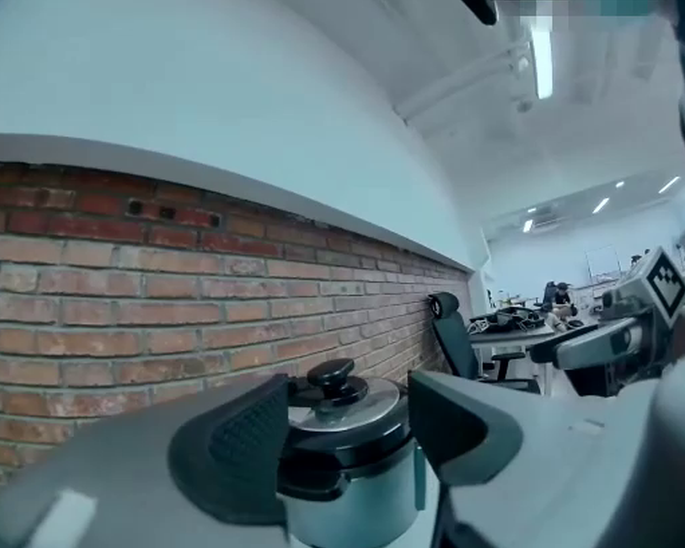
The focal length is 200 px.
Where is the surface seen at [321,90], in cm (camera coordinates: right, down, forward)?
(-9.6, -80.7, 70.4)

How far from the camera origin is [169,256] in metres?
0.37

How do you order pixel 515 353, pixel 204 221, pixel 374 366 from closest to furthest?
1. pixel 204 221
2. pixel 374 366
3. pixel 515 353

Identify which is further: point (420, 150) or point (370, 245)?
point (420, 150)

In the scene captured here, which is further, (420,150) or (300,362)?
(420,150)

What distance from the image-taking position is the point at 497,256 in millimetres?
4938

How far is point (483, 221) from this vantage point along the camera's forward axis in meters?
2.48

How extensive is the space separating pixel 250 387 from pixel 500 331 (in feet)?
6.21

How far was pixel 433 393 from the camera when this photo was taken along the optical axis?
2.52 inches

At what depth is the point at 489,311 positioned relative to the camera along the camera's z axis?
2537 millimetres

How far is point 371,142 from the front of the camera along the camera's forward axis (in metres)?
0.93

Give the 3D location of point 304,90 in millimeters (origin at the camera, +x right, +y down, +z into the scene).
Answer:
(-148, -716, 621)

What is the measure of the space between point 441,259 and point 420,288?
0.43 m

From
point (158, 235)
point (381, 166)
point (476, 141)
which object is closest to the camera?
point (158, 235)

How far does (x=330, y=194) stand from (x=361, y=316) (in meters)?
0.47

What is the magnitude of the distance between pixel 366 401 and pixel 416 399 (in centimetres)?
22.7

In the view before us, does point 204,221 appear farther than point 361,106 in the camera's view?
No

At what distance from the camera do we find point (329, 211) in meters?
0.61

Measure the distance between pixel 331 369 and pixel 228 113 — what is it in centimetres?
60.6

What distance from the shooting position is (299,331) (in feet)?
1.89

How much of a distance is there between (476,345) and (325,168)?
5.208 ft

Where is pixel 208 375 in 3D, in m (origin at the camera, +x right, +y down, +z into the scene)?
(-0.300, 0.227, 0.375)

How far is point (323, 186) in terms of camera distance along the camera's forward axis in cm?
57.6
